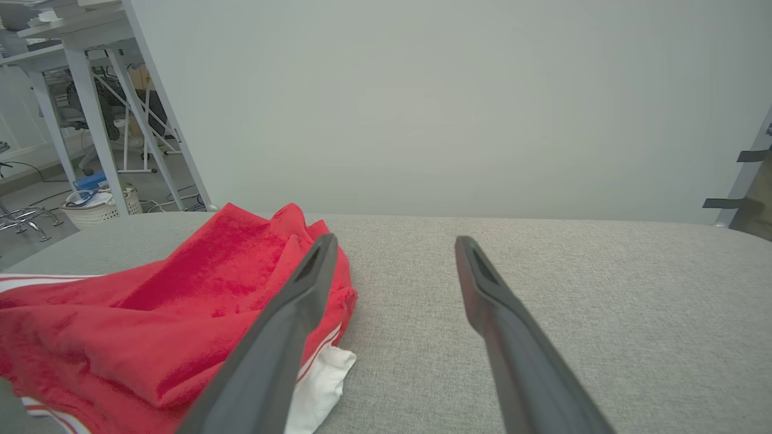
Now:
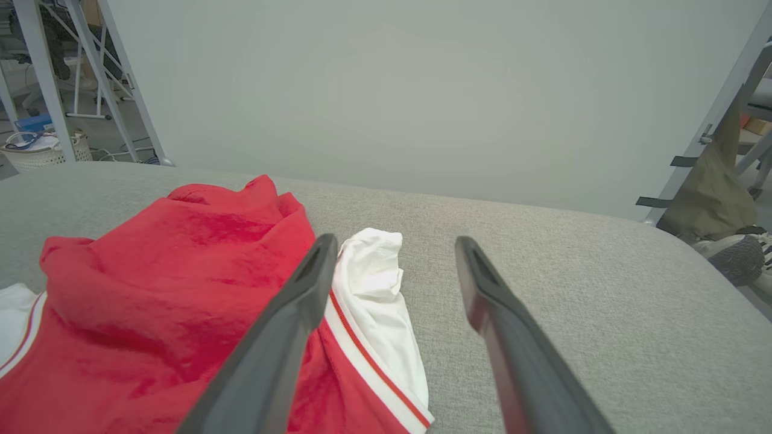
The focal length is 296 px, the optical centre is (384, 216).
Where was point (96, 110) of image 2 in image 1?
[143, 165]
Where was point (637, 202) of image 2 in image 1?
[704, 205]
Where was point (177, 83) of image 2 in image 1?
[220, 133]
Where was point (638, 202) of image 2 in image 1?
[705, 205]
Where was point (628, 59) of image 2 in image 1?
[675, 57]
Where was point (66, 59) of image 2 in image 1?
[116, 122]
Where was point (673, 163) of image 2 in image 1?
[740, 158]
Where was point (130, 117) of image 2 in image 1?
[174, 169]
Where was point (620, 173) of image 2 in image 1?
[682, 175]
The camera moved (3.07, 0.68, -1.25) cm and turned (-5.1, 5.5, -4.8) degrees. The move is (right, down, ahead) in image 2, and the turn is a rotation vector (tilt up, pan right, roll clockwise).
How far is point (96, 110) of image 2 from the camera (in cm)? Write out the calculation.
Match in image 1: (143, 165)
Lens distortion: too large to triangulate
Estimated depth ≈ 199.1 cm
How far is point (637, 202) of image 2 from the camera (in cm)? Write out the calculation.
Match in image 1: (704, 205)
Lens distortion: too large to triangulate
Estimated depth ≈ 60.5 cm
